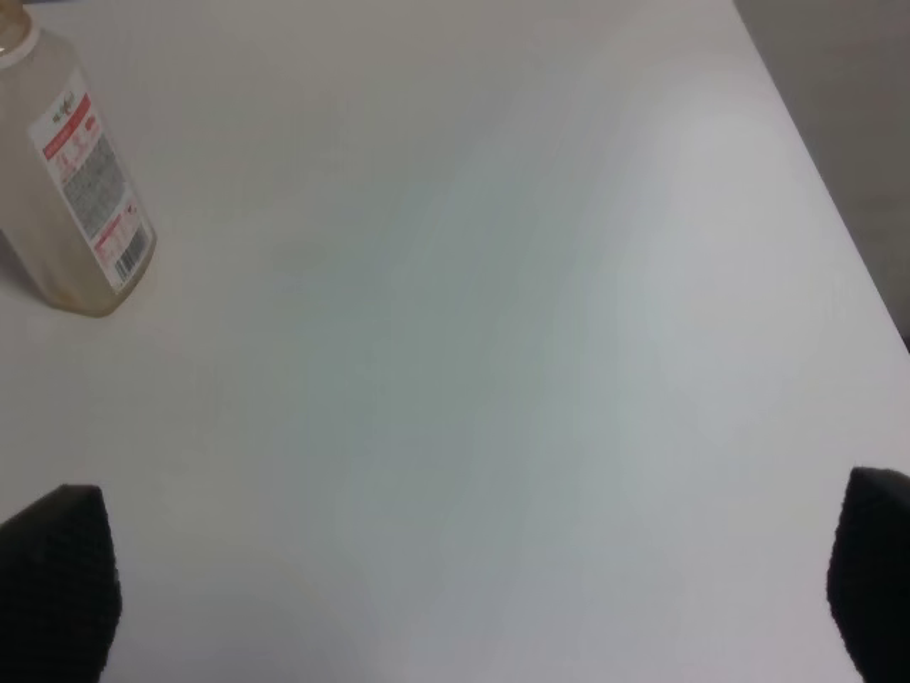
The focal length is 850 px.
if the hand moves 17 centimeters straight ahead, does it still fall short of the bottle at column 74, row 224
Reply YES or NO.
YES.
The bottle at column 74, row 224 — left of the gripper or not? Reply YES or NO.
YES.
